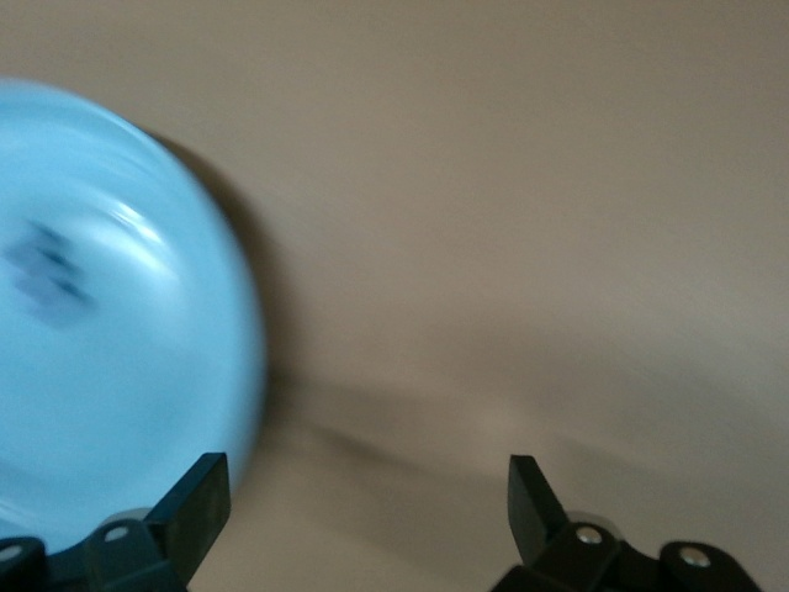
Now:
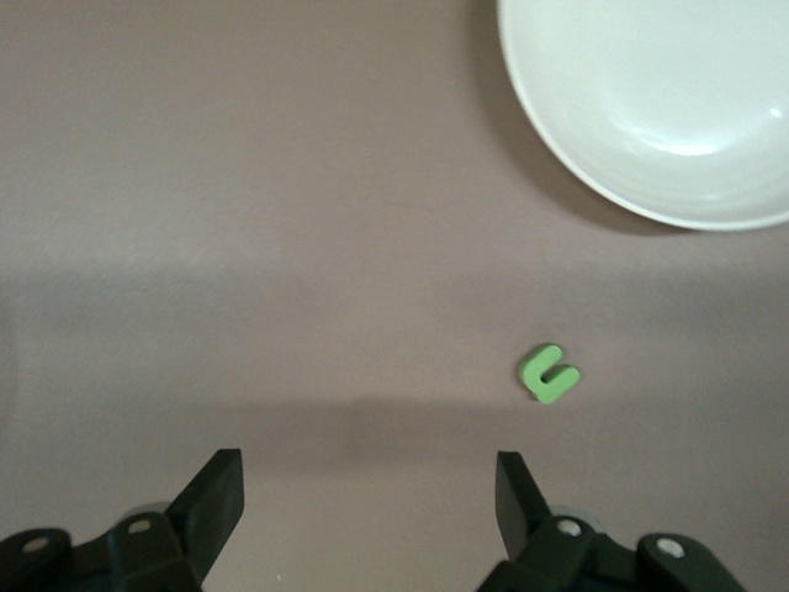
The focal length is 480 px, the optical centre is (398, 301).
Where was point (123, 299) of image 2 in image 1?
[530, 374]
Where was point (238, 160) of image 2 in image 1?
[728, 251]
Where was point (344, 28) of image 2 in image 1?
out of view
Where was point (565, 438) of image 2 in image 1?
out of view
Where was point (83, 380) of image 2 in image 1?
[448, 454]
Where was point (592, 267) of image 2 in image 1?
out of view
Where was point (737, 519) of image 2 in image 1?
out of view
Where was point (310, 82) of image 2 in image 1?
out of view
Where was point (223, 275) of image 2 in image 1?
[663, 383]
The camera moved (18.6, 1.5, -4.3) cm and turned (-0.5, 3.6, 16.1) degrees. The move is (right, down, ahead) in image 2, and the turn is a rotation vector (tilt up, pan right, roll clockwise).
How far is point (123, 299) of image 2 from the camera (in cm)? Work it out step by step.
In image 1: (530, 374)
Lens distortion: small
With the camera's turn undone = (530, 374) rotated by (0.5, -3.6, -16.1) degrees = (512, 334)
Parallax in x = 512 - 123 = 389 px
Pixels from centre = 512 - 398 = 114 px
Depth = (focal length × move right - pixels from centre × move ahead) / parallax = (480 × 18.6 - 114 × (-4.3)) / 389 = (8928 - (-490.2)) / 389 = 9418.2 / 389 = 24.2 cm
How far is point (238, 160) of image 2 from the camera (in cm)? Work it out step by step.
In image 1: (728, 251)
Lens distortion: small
With the camera's turn undone = (728, 251) rotated by (0.5, -3.6, -16.1) degrees = (660, 167)
Parallax in x = 660 - 238 = 422 px
Pixels from centre = 660 - 398 = 262 px
Depth = (focal length × move right - pixels from centre × move ahead) / parallax = (480 × 18.6 - 262 × (-4.3)) / 422 = (8928 - (-1126.6)) / 422 = 10054.6 / 422 = 23.8 cm
